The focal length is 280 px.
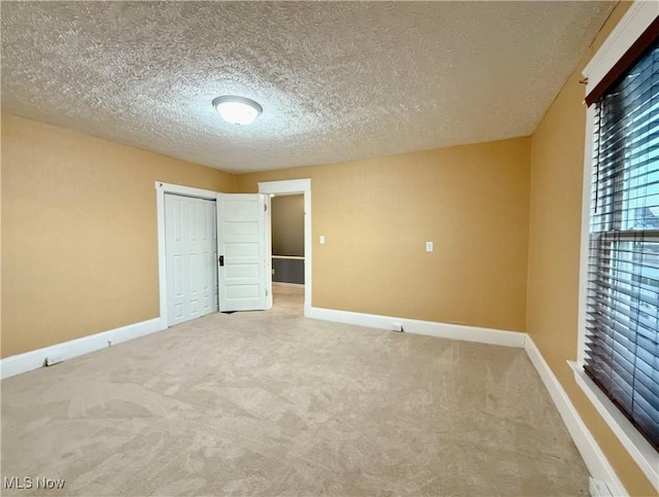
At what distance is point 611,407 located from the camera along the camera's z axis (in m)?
1.31

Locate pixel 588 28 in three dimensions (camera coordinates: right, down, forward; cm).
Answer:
(136, -115, 148)

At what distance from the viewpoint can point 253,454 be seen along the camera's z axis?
66.4 inches

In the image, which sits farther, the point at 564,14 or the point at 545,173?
the point at 545,173

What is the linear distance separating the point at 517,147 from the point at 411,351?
258 centimetres

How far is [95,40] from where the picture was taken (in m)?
1.57

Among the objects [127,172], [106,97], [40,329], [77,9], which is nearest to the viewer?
[77,9]

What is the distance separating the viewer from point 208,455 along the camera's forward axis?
5.50ft

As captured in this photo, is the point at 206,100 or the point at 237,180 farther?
the point at 237,180

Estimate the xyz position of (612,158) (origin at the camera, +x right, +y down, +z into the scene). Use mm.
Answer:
(1435, -455, 1438)

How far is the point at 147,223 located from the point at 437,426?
391 centimetres

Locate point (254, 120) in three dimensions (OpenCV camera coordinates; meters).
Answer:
(-0.71, -1.21, 2.69)

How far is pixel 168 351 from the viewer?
10.4ft

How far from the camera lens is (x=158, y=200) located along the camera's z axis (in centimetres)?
381

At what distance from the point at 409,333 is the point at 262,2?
3.60 metres

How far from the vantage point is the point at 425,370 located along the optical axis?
2705mm

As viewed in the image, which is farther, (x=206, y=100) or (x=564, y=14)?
(x=206, y=100)

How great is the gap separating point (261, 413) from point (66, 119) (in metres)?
3.20

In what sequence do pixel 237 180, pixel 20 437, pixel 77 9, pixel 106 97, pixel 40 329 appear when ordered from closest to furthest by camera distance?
pixel 77 9 < pixel 20 437 < pixel 106 97 < pixel 40 329 < pixel 237 180

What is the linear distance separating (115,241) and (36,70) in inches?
78.2

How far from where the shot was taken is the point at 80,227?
3.09 m

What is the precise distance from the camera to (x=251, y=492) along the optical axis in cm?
144

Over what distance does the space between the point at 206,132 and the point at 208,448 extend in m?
2.80
